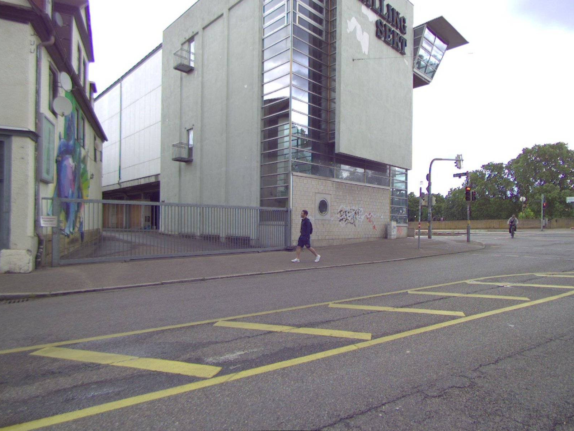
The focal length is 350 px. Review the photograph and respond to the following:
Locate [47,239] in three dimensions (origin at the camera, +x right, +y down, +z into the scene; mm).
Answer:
(-7604, 716, 11332)

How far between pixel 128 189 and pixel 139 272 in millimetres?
36589

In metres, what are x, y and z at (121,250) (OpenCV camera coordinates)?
(-6.62, 1.37, 14.25)

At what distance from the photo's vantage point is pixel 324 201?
19568 mm

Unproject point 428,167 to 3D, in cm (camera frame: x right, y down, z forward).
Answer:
(1057, -345, 2620)

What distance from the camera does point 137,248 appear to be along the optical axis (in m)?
15.1

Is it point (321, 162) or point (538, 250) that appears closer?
point (538, 250)

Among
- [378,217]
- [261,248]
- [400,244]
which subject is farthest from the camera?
[378,217]

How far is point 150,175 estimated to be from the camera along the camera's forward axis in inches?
1287

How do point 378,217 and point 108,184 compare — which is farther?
point 108,184

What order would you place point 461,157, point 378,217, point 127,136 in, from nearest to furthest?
1. point 378,217
2. point 461,157
3. point 127,136

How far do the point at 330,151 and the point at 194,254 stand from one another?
10073 millimetres

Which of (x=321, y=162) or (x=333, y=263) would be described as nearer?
(x=333, y=263)

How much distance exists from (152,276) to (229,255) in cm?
433

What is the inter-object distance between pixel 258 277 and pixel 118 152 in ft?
116

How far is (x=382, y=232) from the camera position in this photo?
23.7 metres

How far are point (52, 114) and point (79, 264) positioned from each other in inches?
214

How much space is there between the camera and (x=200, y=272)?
32.5ft

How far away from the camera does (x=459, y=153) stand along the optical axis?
30925 millimetres

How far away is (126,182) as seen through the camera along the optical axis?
37.1 m

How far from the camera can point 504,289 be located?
7.07 m

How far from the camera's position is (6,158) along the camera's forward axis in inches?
371

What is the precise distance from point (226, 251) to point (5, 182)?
7655mm
